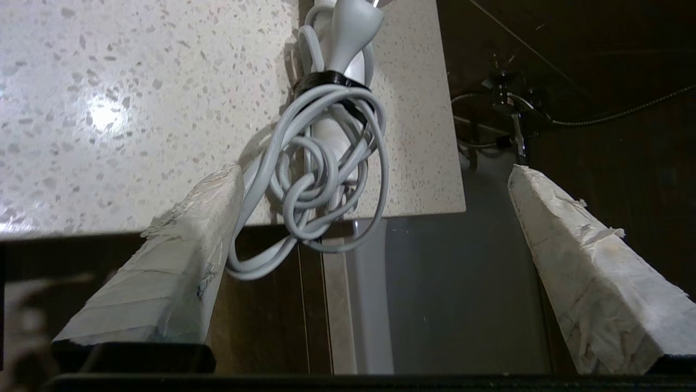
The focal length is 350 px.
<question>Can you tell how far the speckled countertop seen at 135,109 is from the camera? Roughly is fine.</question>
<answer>It's 17 centimetres away.</answer>
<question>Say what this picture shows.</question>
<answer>It shows a coiled pale grey cord on the edge of a speckled countertop, with two tape-wrapped gripper fingers in the foreground.</answer>
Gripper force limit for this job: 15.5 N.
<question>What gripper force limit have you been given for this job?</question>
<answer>The gripper force limit is 15.5 N.</answer>
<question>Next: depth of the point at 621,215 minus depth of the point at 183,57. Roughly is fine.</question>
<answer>Close to 63 centimetres.</answer>
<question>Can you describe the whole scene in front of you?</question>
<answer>A bundled pale grey cord with a plug, held by a black strap, hangs partly over the edge of a speckled, light-coloured countertop. My two gripper fingers, wrapped in worn whitish tape, reach in from the lower left and lower right. Beyond the counter there is a dark area with a grey surface and a thin cable or hose.</answer>
